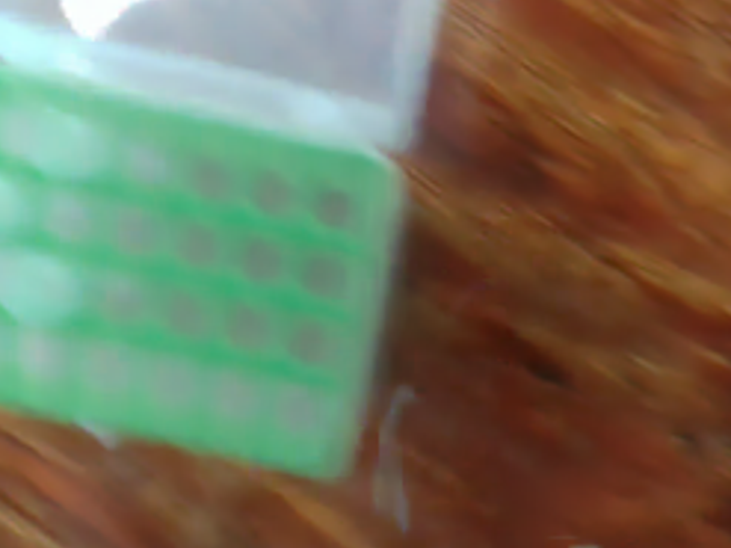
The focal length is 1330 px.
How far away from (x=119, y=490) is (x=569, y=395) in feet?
0.542

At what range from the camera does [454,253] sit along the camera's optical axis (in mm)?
486

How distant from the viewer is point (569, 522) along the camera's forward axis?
482mm

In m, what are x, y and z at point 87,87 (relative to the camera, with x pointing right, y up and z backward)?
(-0.072, 0.049, -0.362)

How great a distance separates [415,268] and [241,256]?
0.141m

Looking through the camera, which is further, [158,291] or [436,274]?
[436,274]

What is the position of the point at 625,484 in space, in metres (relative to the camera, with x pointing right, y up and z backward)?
(0.094, -0.076, -0.480)

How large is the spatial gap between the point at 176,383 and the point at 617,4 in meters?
0.223

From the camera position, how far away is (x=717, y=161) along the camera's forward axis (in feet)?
1.555

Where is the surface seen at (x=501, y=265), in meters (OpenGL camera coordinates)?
(0.049, 0.003, -0.484)

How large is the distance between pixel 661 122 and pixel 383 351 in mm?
131

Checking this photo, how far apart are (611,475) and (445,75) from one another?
0.515 feet

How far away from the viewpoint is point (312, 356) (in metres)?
0.354

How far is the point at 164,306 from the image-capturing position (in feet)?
1.170

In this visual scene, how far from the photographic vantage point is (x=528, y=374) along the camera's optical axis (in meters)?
0.483

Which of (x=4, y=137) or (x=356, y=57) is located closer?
(x=4, y=137)

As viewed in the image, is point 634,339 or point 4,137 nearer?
point 4,137

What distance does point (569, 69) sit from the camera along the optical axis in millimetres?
480

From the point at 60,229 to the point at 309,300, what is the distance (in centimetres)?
6.6

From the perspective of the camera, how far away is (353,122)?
14.29 inches

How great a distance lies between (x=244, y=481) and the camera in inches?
19.50
